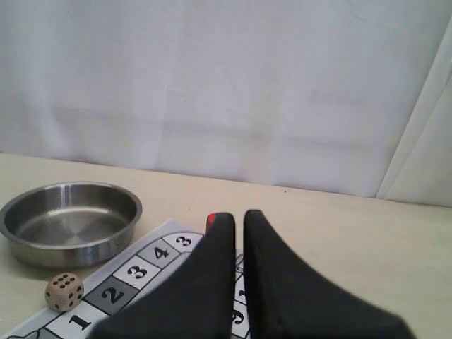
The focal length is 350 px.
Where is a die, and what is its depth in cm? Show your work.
Position in the image: (65, 289)
Endpoints: (56, 276), (72, 308)
Apparent size = √((72 − 56)² + (308 − 276)²) = 36 px
True size ≈ 3.8 cm
Distance from the camera = focal length × true size ÷ apparent size = 350 × 3.8 ÷ 36 = 36.9 cm
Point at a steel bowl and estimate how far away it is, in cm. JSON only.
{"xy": [75, 224], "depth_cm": 51.5}
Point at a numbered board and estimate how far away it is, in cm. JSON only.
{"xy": [145, 264], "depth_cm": 45.9}
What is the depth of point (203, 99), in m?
0.671
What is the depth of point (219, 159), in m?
0.722
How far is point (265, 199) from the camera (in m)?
0.672
